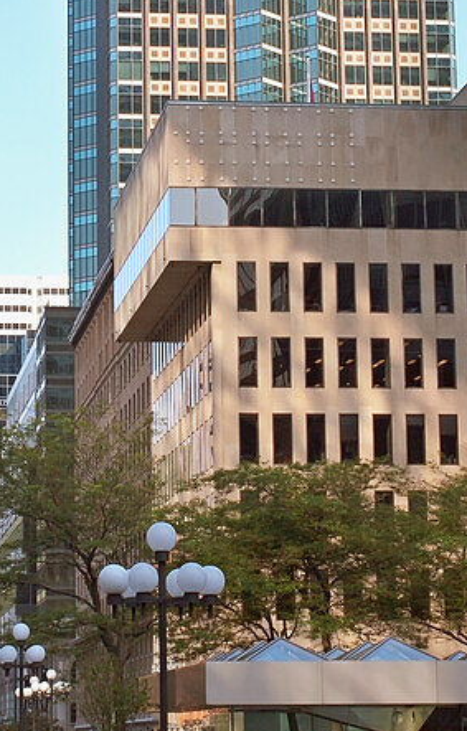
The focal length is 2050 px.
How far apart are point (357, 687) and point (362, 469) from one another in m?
35.9

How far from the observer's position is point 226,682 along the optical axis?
38666 mm

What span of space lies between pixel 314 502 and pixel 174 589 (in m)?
30.8

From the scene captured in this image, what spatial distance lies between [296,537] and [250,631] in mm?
4218

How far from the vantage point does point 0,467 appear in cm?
7033

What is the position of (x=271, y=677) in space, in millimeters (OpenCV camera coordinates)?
(695, 5812, 38925)

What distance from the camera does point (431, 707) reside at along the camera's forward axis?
41.5 metres

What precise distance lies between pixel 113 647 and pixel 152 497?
10.3 m

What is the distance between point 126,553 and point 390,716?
29.0 meters

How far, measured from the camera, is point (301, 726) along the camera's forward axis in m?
45.6

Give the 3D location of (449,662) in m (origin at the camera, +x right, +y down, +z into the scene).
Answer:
(4.13, 5.68, 40.16)

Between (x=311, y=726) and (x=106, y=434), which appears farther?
(x=106, y=434)

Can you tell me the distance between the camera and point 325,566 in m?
70.6

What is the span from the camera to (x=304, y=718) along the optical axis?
149ft

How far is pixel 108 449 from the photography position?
2829 inches

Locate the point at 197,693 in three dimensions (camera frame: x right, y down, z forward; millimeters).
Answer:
(-737, 6516, 41376)

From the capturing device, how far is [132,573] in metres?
40.1

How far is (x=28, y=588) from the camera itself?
78150mm

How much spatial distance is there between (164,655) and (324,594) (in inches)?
1373

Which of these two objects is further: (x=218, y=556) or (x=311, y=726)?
(x=218, y=556)
